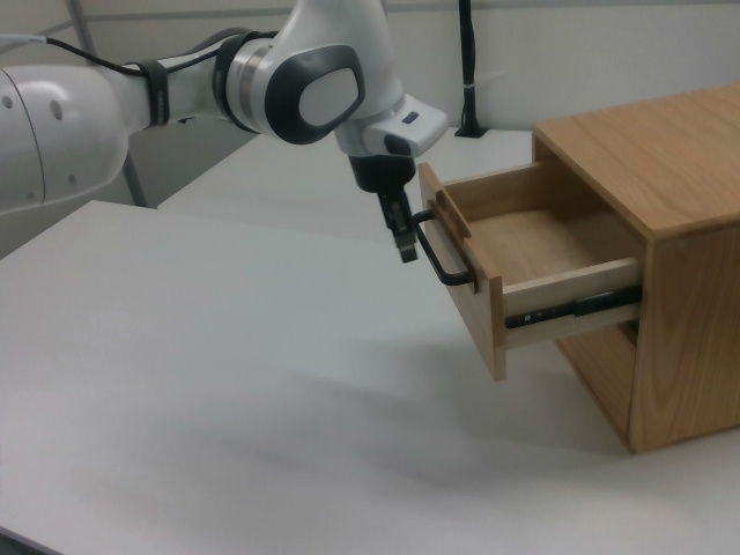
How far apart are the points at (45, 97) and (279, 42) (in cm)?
23.6
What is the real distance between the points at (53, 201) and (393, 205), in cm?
38.3
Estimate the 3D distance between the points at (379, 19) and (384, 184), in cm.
18.3
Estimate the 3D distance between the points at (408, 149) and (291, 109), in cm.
14.0
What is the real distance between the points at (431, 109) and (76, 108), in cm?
37.3
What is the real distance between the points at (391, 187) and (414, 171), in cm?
3.7
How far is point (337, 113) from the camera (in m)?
0.692
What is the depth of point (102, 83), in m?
0.570
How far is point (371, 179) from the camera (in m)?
0.805
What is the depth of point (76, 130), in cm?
53.8
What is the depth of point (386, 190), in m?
0.811
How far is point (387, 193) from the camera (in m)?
0.814
